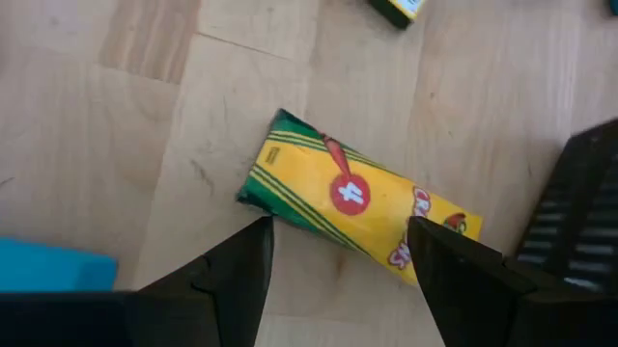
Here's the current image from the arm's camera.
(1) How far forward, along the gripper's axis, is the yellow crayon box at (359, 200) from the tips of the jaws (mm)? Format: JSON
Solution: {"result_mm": 5}
